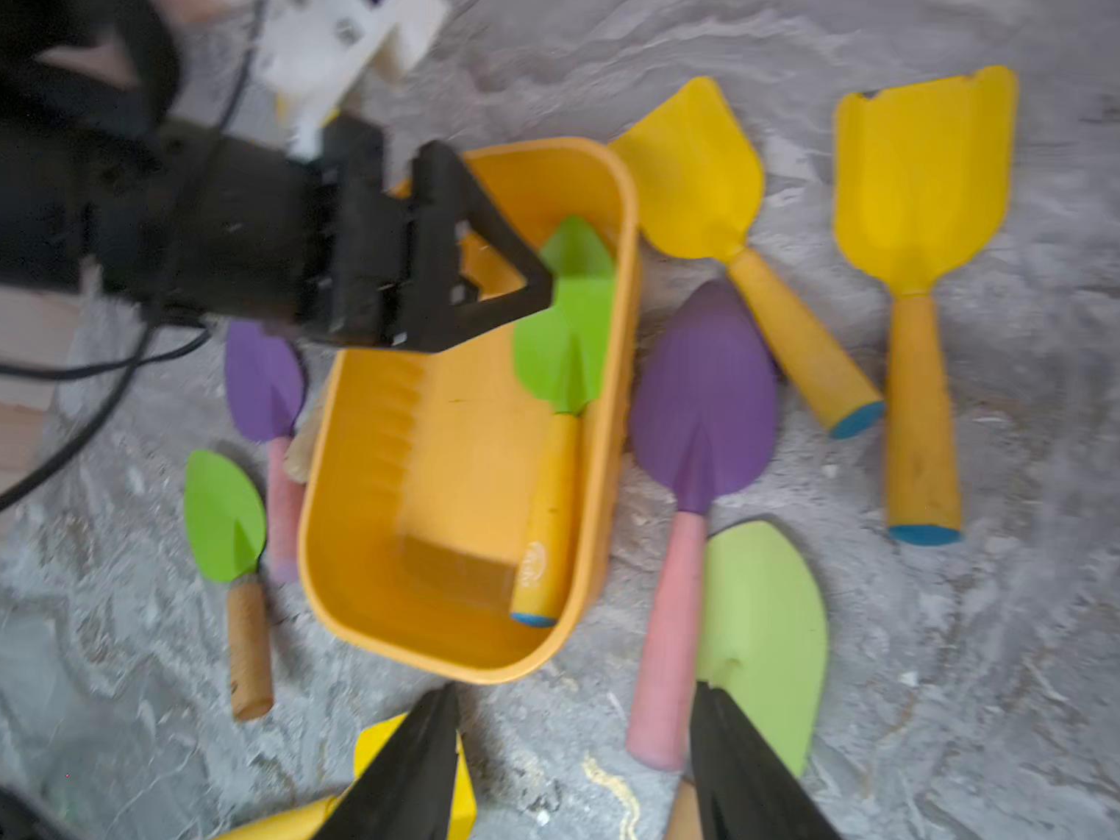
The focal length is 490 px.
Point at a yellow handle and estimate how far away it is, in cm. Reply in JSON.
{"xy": [840, 392], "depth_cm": 21.5}
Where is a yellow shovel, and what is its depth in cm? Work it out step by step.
Pixel: (924, 137)
Opposite edges: (889, 521), (928, 83)
Apparent span = sqrt((928 - 889)^2 + (521 - 83)^2) = 440 px
True span ≈ 19.8 cm
Distance = focal length * true span / apparent span = 490 * 19.8 / 440 = 22.1 cm
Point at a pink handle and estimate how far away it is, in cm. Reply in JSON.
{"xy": [673, 628], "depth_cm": 22.3}
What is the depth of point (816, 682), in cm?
21.1
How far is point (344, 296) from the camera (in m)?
0.154
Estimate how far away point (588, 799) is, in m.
0.248
